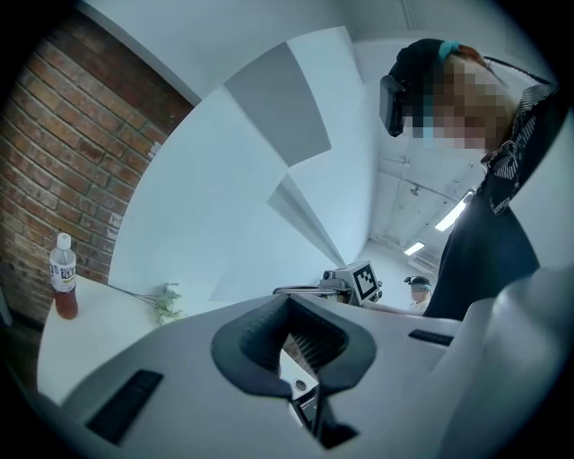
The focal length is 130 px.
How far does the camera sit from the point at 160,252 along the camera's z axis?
315 millimetres

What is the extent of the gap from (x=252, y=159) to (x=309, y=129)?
0.206 m

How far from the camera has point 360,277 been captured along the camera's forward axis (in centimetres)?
22.0

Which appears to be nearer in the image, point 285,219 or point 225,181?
point 225,181

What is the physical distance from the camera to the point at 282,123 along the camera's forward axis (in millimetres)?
344

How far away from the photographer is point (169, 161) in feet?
0.838

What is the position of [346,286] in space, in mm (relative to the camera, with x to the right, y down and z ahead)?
(114, 107, 231)

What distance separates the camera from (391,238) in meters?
2.632

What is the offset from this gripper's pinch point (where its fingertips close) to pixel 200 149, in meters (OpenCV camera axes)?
(-0.233, -0.266, 0.183)

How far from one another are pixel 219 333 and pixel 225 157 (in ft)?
1.376

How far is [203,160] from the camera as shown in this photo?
0.312 metres

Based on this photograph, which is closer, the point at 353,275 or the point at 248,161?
the point at 353,275

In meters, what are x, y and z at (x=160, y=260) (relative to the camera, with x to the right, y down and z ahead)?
(-0.379, 0.094, 0.322)

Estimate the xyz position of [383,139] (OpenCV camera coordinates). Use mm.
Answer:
(1118, -1036, 1188)

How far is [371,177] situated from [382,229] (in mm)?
1674

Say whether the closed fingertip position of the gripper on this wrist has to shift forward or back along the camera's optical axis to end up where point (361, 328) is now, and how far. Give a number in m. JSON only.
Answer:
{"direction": "back", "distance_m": 0.055}

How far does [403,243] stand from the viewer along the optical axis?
2510mm

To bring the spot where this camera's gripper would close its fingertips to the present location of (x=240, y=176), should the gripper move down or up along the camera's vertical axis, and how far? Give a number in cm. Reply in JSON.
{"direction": "up", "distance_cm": 22.5}

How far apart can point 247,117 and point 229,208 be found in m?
0.287

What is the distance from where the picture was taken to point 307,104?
0.295 meters

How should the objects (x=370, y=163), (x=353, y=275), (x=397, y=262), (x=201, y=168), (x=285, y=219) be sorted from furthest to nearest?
(x=397, y=262)
(x=370, y=163)
(x=285, y=219)
(x=201, y=168)
(x=353, y=275)

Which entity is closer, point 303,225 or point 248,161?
point 248,161

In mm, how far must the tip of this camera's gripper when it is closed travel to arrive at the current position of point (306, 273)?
1272

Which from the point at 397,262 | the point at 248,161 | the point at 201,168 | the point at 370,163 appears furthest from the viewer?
the point at 397,262

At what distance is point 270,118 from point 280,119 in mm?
29

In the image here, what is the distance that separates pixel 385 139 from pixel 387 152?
0.181m

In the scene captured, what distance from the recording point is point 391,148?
1211 mm
